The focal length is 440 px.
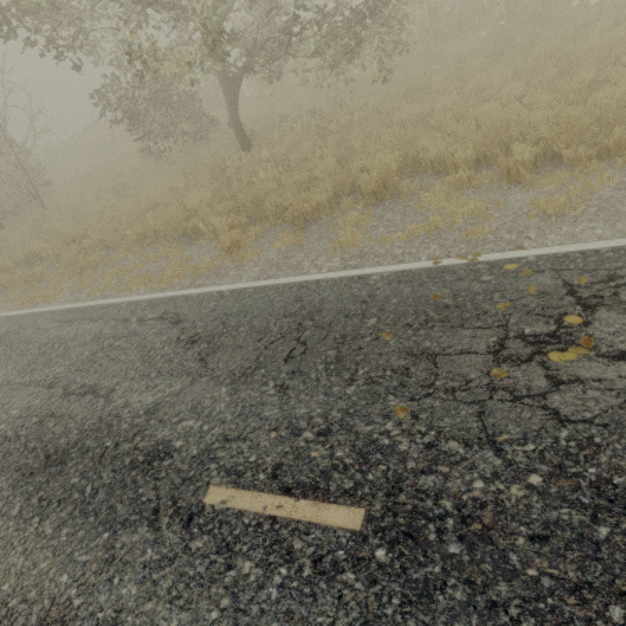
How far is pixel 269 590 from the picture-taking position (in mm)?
3020

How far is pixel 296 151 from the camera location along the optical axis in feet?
38.2

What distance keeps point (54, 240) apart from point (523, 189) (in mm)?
12449

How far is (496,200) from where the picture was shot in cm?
666

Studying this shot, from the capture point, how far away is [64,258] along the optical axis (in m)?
11.0

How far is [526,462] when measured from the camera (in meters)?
3.20

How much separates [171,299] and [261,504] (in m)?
4.90

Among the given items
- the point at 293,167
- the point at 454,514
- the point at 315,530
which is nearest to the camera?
the point at 454,514

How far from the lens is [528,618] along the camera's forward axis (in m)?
2.44

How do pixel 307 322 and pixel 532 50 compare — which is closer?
pixel 307 322

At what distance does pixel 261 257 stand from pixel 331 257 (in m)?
1.52

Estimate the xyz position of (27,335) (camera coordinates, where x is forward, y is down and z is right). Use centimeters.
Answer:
(851, 45, -559)

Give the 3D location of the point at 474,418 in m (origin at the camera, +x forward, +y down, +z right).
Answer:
(3.65, 0.89, 1.33)

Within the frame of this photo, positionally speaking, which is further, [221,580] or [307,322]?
[307,322]

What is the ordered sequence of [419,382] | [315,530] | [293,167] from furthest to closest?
[293,167], [419,382], [315,530]

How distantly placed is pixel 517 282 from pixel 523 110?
15.1ft

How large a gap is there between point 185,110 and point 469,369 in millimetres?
15990

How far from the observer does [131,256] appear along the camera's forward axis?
10607 mm

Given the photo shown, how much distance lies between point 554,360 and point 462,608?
7.29 feet

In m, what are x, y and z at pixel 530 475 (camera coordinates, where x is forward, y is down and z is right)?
(3.11, 1.16, 1.55)

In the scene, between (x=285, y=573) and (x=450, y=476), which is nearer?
(x=285, y=573)

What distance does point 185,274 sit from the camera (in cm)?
851

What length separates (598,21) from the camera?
11351 mm
